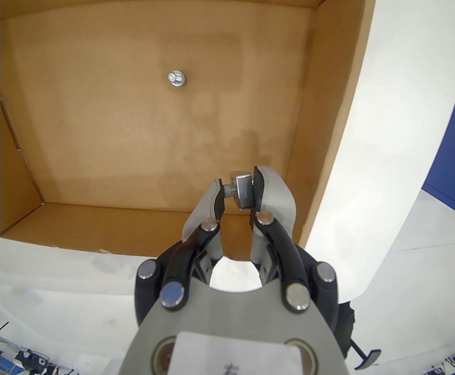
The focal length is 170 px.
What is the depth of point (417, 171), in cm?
19.5
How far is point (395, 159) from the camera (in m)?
0.19
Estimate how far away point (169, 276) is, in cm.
6.5
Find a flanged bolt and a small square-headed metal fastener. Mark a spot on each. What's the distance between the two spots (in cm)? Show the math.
Flanged bolt: at (176, 78), depth ≈ 13.6 cm
Small square-headed metal fastener: at (245, 188), depth ≈ 12.0 cm
Difference in the image plane ≈ 10.4 cm
Depth difference = 13.6 - 12.0 = 1.6 cm
Straight-line distance = √(difference in the image plane² + depth difference²) = √(10.4² + 1.6²) = 10.5 cm
